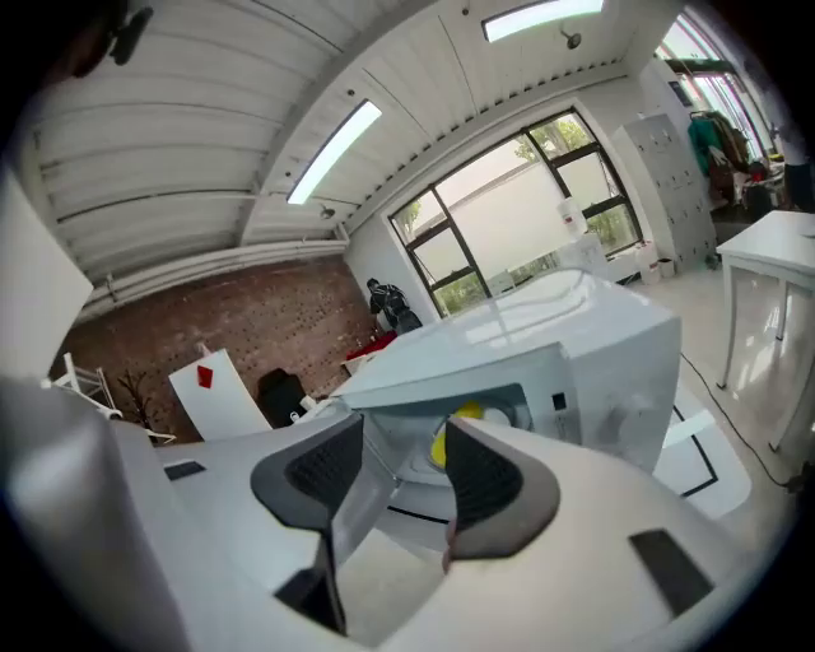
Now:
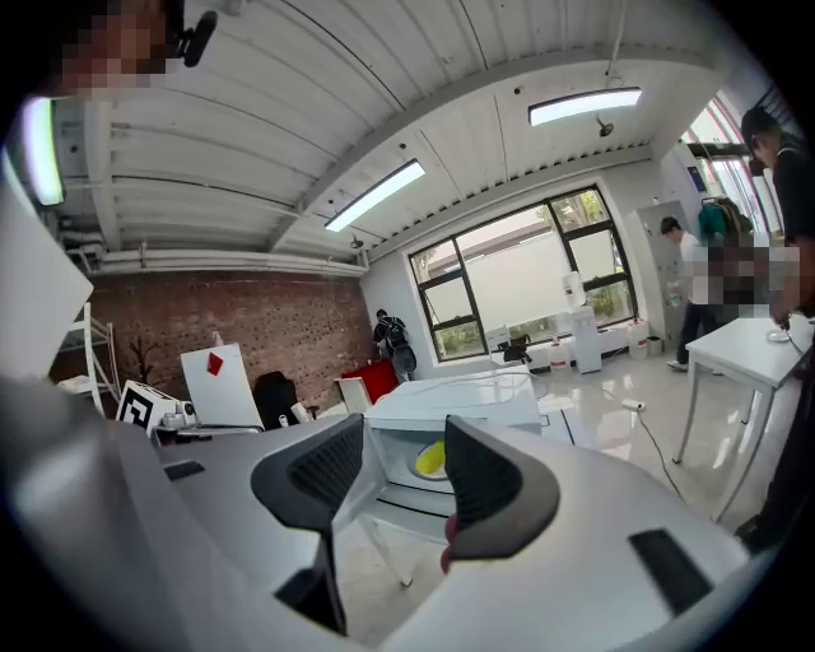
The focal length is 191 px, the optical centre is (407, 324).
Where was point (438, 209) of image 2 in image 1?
[409, 159]
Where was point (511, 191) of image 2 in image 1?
[484, 125]
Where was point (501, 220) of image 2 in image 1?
[479, 159]
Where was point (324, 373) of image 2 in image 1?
[328, 360]
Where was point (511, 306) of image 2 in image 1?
[508, 248]
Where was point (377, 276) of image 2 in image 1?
[360, 247]
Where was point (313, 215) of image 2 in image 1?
[274, 195]
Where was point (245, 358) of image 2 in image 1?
[239, 363]
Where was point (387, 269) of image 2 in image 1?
[369, 236]
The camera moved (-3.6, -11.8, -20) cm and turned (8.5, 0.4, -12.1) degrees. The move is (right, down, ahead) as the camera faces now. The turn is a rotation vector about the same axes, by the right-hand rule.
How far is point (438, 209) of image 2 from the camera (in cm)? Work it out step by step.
Match in image 1: (409, 159)
Lens distortion: too large to triangulate
Depth by eye ≈ 280.9 cm
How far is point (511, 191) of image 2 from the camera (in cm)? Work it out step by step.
Match in image 1: (484, 125)
Lens distortion: too large to triangulate
Depth by eye ≈ 229.4 cm
